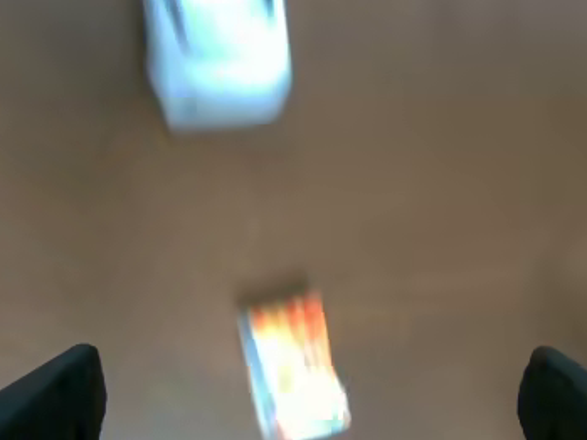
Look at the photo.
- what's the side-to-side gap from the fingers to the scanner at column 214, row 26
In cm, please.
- My estimate is 5.7 cm left.
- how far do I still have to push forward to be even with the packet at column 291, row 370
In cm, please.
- 17.0 cm forward.
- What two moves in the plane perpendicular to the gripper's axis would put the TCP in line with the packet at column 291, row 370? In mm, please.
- The gripper should go 10 mm left and 167 mm down.
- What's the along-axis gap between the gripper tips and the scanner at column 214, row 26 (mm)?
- 266 mm.
